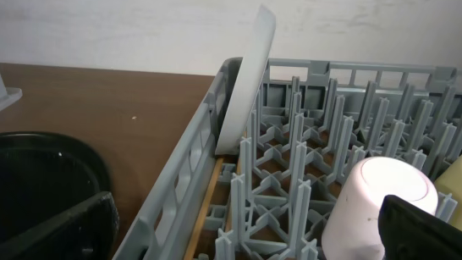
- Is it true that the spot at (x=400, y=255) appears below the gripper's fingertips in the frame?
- yes
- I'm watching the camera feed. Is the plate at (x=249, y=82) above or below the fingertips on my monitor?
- above
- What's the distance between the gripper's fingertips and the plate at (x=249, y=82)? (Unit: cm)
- approx. 16.3 centimetres
